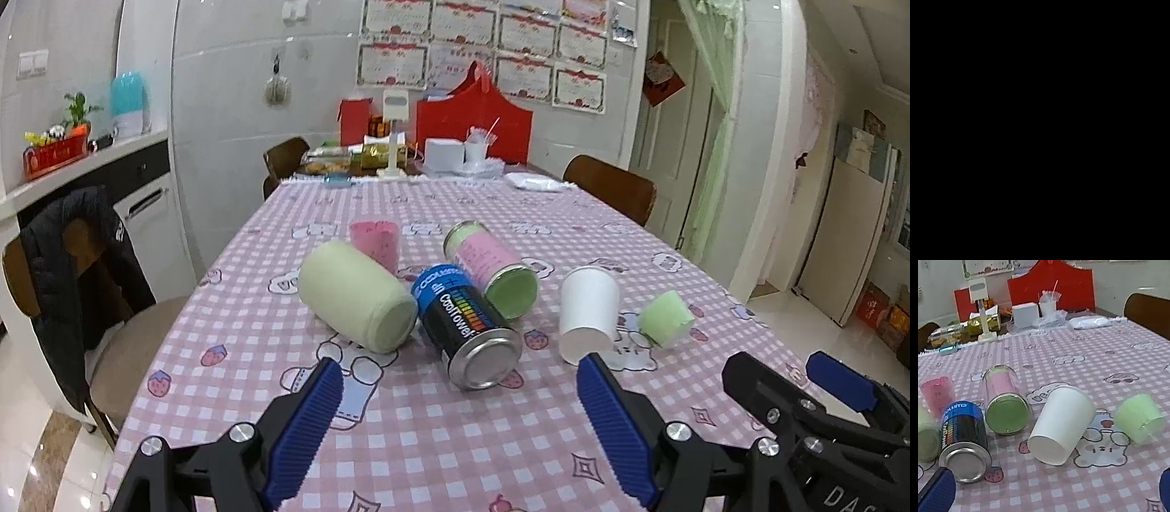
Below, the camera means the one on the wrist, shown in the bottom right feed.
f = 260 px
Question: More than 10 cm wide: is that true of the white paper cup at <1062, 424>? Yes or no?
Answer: no

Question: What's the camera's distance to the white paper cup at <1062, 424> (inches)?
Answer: 11.9 in

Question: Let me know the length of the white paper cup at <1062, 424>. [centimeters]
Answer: 10.5 cm

